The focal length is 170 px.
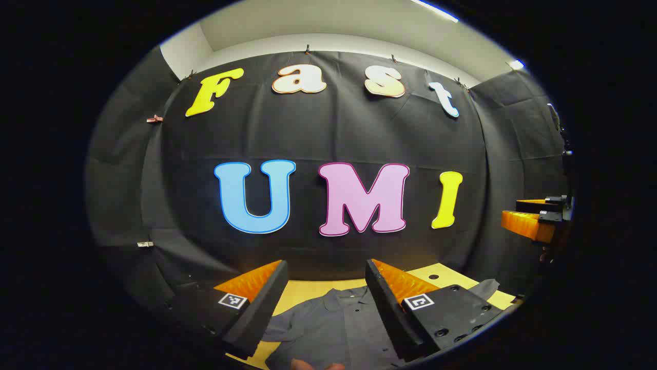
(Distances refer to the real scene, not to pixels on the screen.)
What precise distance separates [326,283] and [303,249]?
0.801 feet

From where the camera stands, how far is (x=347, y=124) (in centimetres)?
57.7

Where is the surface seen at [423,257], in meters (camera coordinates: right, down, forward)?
(0.448, 0.358, 0.609)

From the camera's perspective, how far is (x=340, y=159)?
1.901ft

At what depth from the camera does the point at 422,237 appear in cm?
59.6

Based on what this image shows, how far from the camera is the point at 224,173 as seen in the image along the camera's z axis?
0.547 metres

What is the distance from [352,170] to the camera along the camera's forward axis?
1.908ft

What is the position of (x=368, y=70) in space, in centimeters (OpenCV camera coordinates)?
(19.5, -63.7, 56.3)

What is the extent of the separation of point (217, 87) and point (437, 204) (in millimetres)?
1201

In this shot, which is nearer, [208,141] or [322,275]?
[208,141]

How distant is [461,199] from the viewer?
0.587 m

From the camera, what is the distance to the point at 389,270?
11.3 centimetres

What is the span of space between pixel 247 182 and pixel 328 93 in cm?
51.5

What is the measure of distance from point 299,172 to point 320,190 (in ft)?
0.339

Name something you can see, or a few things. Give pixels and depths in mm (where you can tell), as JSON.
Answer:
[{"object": "yellow table", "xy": [303, 290], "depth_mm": 592}, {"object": "dark grey collared shirt", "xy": [328, 326]}]

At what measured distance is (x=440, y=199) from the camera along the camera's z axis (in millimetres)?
589
